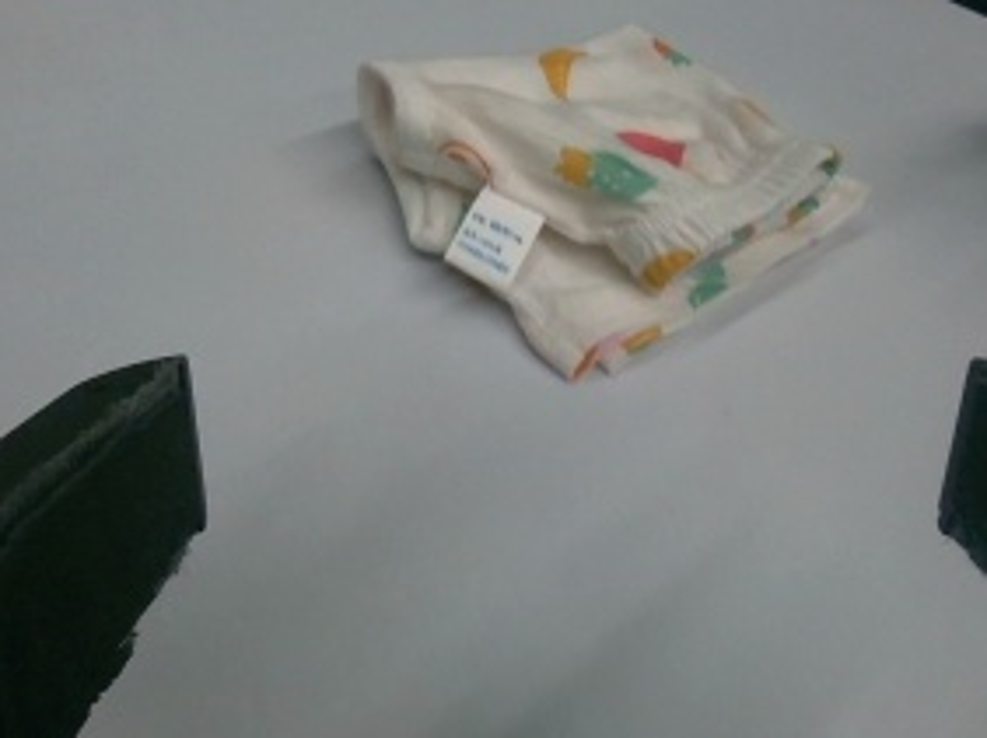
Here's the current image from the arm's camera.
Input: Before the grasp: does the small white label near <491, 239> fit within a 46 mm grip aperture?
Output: yes
